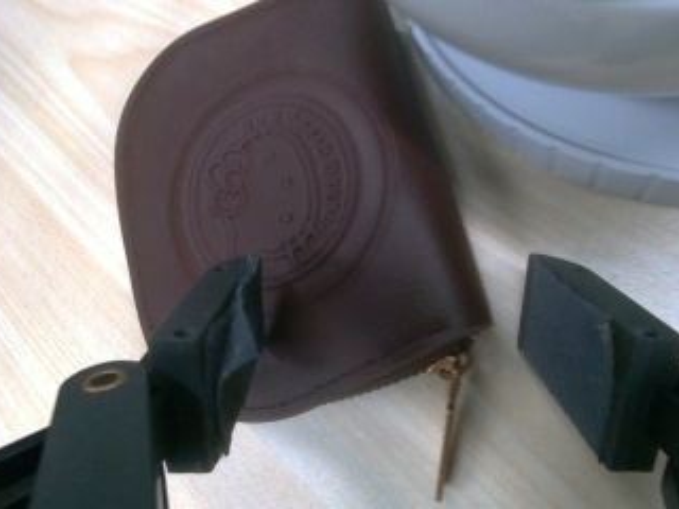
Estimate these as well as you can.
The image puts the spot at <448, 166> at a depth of 0.12 m.
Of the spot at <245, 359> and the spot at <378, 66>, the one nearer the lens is the spot at <245, 359>.
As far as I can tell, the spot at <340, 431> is 0.12 m from the camera.
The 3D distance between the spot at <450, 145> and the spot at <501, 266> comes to 0.04 m.
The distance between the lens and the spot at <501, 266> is 0.11 m.
